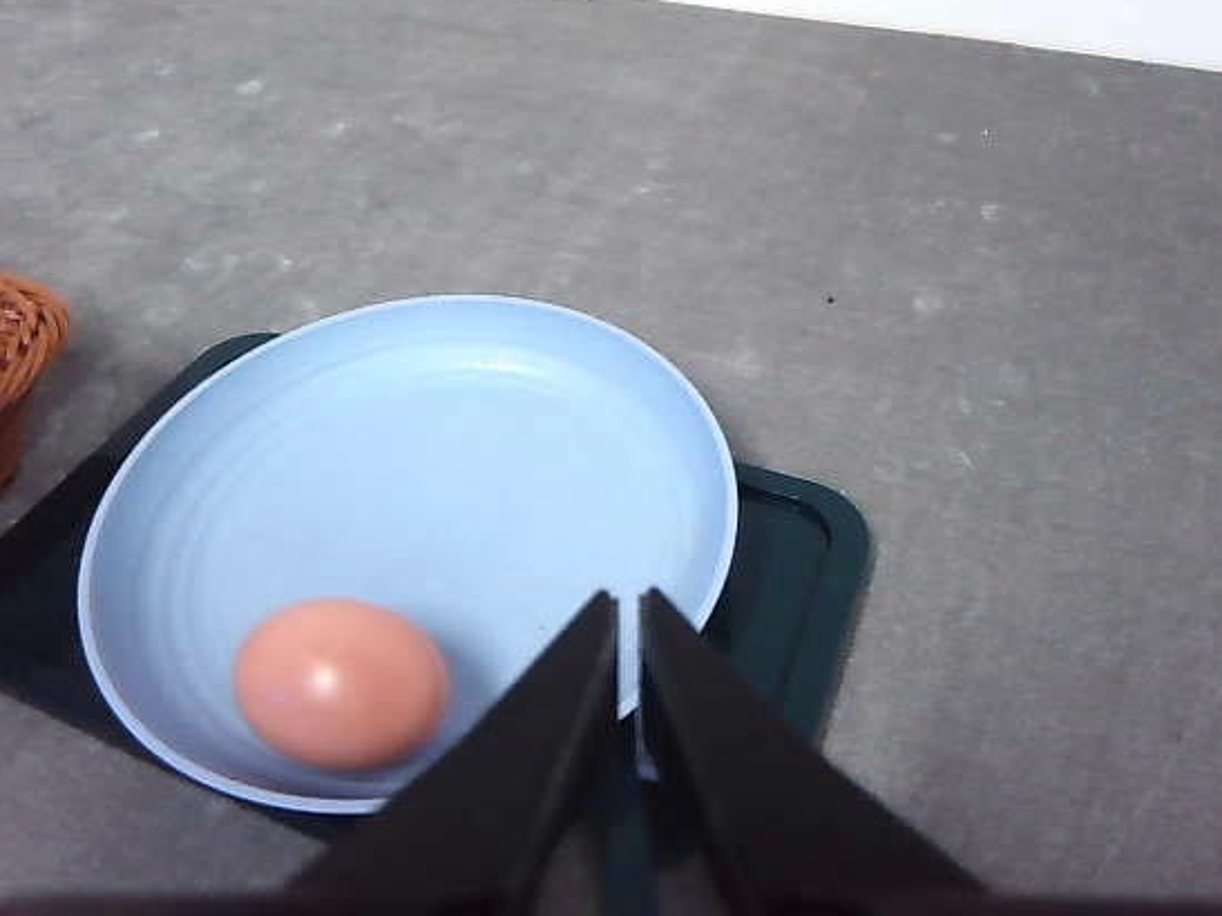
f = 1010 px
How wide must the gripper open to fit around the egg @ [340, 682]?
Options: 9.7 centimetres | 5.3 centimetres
5.3 centimetres
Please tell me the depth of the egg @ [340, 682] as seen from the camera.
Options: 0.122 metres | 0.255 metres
0.255 metres
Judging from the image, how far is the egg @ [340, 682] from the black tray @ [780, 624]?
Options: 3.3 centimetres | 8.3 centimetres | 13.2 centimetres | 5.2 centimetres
13.2 centimetres
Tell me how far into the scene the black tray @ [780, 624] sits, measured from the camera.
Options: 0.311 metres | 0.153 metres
0.311 metres
